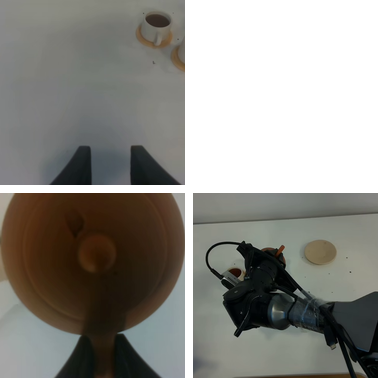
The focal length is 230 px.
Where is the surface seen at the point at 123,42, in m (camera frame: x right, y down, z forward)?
(0.064, -0.103, 0.480)

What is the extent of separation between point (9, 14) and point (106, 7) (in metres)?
0.218

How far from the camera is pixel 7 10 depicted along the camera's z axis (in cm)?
54.3

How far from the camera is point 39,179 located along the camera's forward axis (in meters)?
0.323

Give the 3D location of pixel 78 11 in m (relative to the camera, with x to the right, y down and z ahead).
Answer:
(-0.032, -0.186, 0.541)

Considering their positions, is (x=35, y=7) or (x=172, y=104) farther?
(x=35, y=7)

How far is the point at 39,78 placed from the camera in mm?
426

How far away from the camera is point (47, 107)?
39.0 cm

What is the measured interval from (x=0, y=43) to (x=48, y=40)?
0.313 ft

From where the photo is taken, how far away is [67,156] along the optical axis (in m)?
0.341

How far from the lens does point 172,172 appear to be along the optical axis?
1.076ft

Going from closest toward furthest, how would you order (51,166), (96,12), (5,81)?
(51,166) < (5,81) < (96,12)

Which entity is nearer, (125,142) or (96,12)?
(125,142)

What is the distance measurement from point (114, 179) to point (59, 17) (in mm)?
368

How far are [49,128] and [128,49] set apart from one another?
22.2cm

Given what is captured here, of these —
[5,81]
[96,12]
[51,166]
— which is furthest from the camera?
[96,12]

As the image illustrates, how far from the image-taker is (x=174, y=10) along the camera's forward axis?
21.29 inches

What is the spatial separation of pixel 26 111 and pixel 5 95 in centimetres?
5.1

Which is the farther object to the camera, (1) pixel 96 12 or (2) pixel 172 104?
(1) pixel 96 12

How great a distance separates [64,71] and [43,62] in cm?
4.7

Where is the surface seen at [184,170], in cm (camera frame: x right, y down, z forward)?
(12.9, 11.0, 32.7)

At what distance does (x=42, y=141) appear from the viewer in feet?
1.164

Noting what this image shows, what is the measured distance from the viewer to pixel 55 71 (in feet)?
1.429
